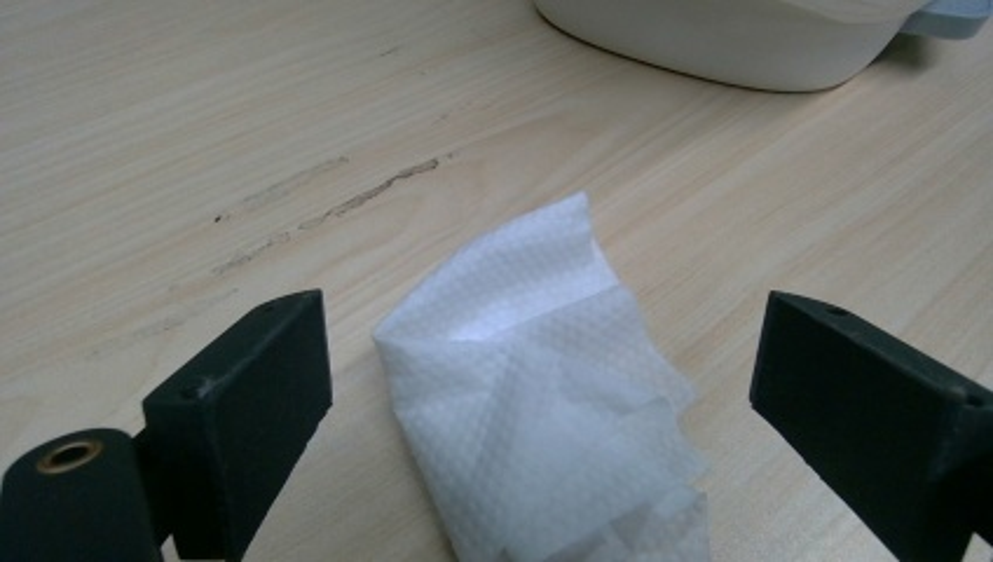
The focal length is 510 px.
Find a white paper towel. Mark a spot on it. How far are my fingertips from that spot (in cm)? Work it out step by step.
Where the fingertips would meet: pixel (539, 315), depth ≈ 11.4 cm
White paper towel: pixel (542, 396), depth ≈ 14.6 cm
Forward = object depth - fingertip depth = 14.6 - 11.4 = 3.2 cm
Right of the fingertips ≈ 0.3 cm
Down from the fingertips ≈ 2.6 cm
Straight-line distance = √(forward² + right² + down²) = √(3.2² + 0.3² + 2.6²) = 4.1 cm
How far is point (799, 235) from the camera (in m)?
0.19
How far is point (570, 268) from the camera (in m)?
0.17
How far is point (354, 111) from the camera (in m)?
0.23
